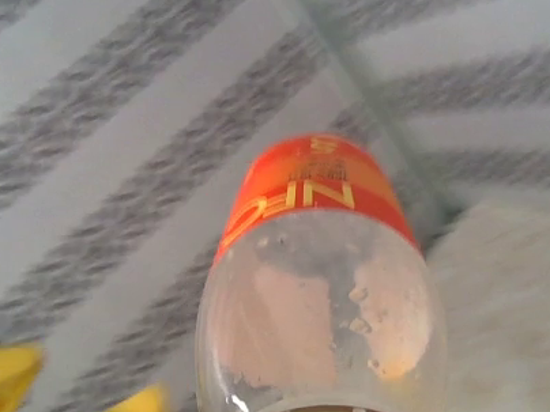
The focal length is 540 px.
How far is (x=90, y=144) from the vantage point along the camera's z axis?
0.649 metres

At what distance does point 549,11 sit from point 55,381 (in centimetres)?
67.7

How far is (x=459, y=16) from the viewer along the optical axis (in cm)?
58.2

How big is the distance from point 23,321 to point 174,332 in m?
0.181

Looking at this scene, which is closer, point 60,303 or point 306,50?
point 60,303

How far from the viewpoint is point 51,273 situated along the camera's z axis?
2.113ft

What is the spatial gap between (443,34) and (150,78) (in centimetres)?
35.0

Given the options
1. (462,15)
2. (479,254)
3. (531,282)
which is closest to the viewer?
(462,15)

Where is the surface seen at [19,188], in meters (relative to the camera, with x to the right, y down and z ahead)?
(-0.284, -0.019, 0.622)

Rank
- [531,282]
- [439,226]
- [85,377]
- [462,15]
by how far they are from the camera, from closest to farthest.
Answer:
[462,15]
[531,282]
[85,377]
[439,226]

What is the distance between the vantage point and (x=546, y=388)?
1.664 feet

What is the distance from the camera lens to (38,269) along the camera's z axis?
638 millimetres

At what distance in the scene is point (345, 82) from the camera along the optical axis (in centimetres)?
78.2

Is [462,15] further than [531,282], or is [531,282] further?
[531,282]

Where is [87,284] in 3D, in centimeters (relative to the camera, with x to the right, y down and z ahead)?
(-22.6, 9.7, 66.3)

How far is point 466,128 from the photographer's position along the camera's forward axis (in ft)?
2.332

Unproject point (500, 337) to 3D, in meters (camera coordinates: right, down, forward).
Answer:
(0.260, 0.152, 0.591)

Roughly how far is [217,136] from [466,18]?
1.091ft

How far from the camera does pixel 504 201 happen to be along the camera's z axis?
76.5 cm

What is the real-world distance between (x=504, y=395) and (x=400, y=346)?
516 millimetres

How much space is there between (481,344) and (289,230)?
56.2 cm

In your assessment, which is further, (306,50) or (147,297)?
(306,50)

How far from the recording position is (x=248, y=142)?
28.90 inches
